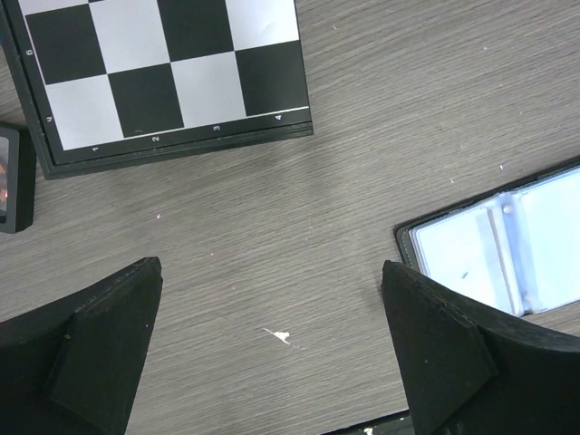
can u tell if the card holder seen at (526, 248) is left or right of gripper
Right
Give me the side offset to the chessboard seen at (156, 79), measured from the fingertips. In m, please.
0.063 m to the left
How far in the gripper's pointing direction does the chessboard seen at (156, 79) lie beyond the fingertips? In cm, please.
About 11.5 cm
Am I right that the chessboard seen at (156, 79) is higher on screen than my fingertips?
Yes
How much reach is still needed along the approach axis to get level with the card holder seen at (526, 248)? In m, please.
About 0.077 m
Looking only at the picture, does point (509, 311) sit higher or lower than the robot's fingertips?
Lower
